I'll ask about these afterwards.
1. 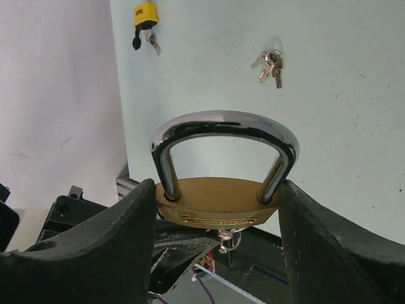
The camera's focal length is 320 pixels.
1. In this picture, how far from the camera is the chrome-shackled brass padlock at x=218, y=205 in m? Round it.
Looks like 0.14 metres.
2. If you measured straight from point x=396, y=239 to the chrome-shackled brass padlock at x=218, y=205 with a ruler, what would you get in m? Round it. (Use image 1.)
That's roughly 0.31 metres.
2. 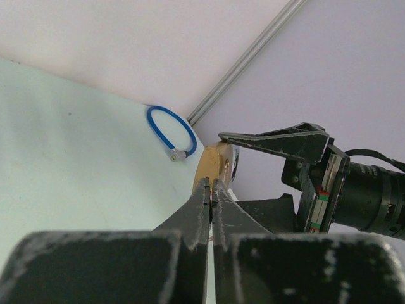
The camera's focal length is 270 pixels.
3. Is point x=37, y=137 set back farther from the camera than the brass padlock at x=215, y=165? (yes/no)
Yes.
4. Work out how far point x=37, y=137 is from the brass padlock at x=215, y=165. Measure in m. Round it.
Somewhere around 0.40 metres.
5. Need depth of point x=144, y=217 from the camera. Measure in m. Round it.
About 0.50 metres.
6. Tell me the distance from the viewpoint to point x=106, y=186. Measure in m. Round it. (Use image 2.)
About 0.50 metres from the camera.
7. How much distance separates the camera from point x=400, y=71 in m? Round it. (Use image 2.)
0.63 metres or so.
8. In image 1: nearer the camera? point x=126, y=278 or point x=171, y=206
That's point x=126, y=278.
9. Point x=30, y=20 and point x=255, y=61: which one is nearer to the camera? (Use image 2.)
Point x=30, y=20 is nearer.
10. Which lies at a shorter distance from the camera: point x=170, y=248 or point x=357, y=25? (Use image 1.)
Point x=170, y=248 sits closer.
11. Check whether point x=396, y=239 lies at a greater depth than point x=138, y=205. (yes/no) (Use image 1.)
Yes.
